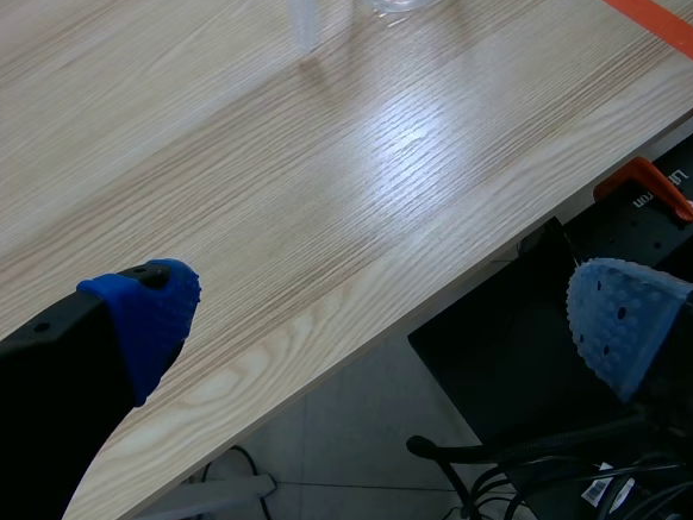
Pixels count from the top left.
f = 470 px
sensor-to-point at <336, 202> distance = 291mm
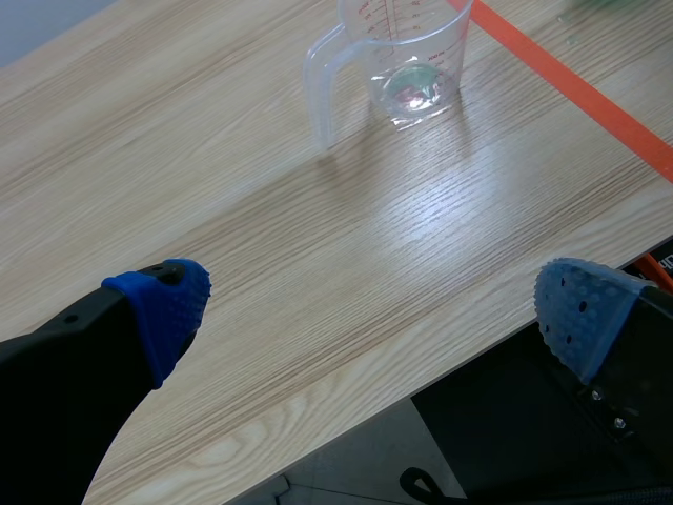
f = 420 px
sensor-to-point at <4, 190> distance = 428mm
